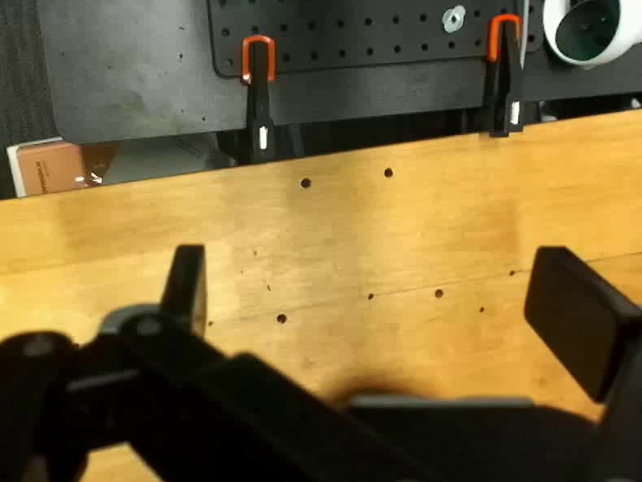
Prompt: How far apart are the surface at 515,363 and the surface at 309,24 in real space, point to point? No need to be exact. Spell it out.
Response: Three hundred eighty-two millimetres.

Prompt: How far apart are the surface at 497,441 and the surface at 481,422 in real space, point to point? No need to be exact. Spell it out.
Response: Four millimetres.

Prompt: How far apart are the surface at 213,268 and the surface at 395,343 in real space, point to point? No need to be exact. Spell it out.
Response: One hundred ninety millimetres.

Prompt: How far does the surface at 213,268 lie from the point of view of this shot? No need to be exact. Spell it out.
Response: Five hundred forty-six millimetres.

